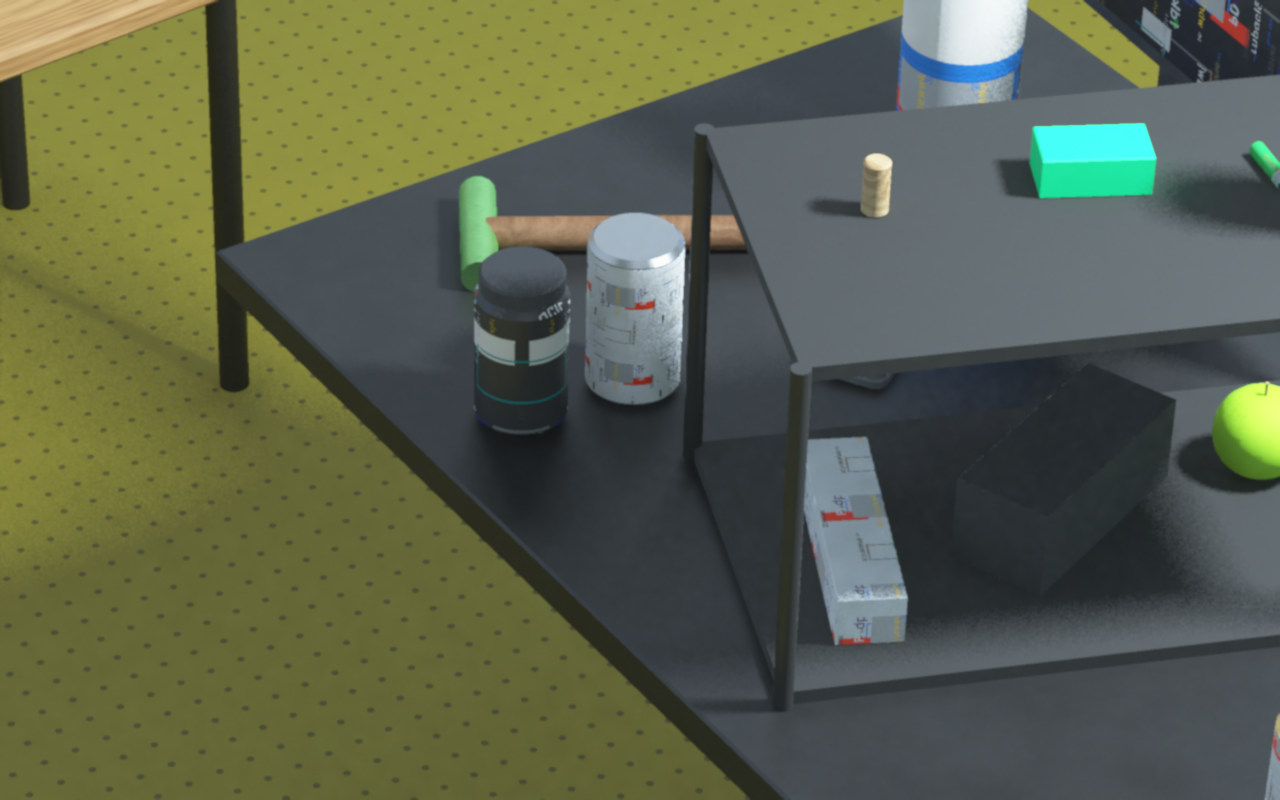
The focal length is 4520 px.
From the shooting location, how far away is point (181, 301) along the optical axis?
14.282ft

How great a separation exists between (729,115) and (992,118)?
1.679 feet

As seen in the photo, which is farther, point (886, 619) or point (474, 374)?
point (474, 374)

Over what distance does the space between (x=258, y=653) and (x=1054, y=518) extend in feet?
3.87

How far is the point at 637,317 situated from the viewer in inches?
121.20

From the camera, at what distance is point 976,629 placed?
2.92m

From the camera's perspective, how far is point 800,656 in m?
2.90

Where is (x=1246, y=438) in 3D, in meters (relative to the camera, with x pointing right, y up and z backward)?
(0.405, -0.026, -3.023)

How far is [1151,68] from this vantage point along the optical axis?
186.46 inches

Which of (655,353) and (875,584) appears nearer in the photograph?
(875,584)

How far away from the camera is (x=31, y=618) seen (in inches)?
155.90

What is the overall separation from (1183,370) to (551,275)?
1.529ft

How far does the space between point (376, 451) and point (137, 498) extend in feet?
0.74

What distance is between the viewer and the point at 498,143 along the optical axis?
4.59 m

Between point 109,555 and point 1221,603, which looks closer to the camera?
point 1221,603

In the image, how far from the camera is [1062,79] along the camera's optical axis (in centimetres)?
348.3

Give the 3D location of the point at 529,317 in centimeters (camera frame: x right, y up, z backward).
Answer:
(-7.4, 5.5, -303.3)

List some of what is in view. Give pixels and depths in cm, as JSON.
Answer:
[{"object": "jar", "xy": [521, 341], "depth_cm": 304.2}, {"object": "cylinder", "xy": [876, 185], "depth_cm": 283.4}]
